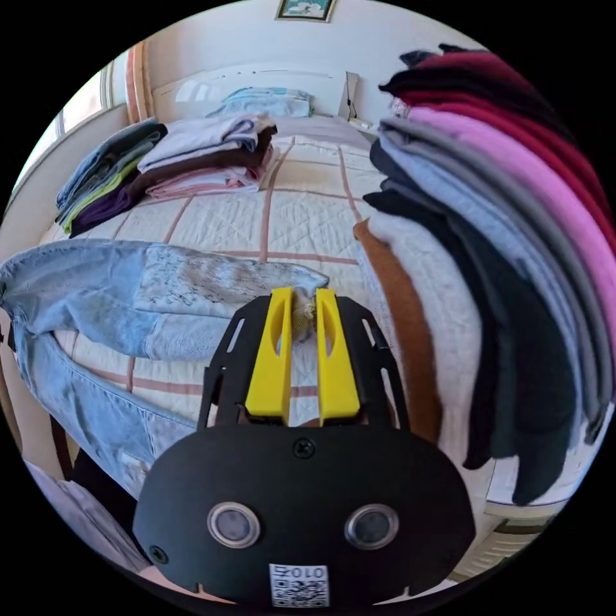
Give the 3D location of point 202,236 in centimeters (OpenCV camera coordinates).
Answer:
(-19.3, -14.2, 27.6)

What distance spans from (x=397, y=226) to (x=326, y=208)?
8.71 inches

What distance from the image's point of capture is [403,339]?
0.181m

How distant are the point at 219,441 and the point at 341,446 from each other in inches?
1.50

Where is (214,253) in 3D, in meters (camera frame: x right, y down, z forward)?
(-0.152, -0.099, 0.259)

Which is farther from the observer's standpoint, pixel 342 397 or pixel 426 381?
pixel 426 381

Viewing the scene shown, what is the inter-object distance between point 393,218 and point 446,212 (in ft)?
0.302

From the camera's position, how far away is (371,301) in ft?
0.832

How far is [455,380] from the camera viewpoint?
10.7cm

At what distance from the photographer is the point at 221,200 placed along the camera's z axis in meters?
0.321

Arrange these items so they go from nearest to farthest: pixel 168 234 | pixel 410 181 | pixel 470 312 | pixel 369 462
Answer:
pixel 369 462, pixel 470 312, pixel 410 181, pixel 168 234

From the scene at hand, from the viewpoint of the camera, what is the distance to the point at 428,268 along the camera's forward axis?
138 millimetres

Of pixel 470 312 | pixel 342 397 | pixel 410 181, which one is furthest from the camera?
pixel 410 181

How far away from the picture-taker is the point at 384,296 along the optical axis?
0.220 m

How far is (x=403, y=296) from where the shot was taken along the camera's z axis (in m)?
0.183

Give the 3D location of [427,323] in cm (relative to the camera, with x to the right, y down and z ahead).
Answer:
(11.3, 0.8, 14.8)

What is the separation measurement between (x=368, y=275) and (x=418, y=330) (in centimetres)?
12.5

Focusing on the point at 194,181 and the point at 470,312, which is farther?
the point at 194,181

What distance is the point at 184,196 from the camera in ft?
1.049

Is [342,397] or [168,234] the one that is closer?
[342,397]

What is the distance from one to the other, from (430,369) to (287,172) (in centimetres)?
53.0

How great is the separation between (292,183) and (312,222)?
161mm

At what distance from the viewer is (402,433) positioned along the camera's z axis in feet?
0.152
